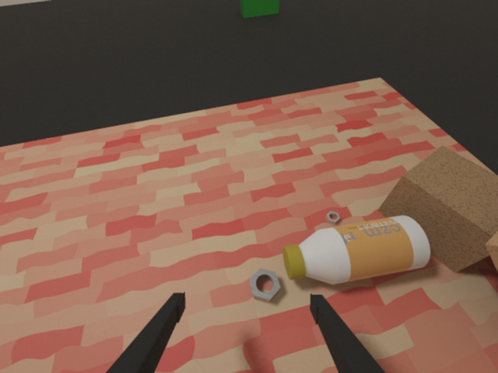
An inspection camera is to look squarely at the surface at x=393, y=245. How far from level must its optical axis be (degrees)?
69 deg
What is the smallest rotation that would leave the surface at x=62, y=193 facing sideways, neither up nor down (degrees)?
90 deg
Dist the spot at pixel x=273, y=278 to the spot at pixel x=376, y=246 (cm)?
9.4 cm
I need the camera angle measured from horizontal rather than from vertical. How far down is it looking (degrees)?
52 deg
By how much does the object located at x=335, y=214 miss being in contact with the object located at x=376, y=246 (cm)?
2.0 cm
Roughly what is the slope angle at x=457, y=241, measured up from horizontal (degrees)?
90 deg
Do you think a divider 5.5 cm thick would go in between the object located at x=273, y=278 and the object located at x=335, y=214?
yes
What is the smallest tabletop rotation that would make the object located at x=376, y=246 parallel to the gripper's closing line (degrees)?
10 deg
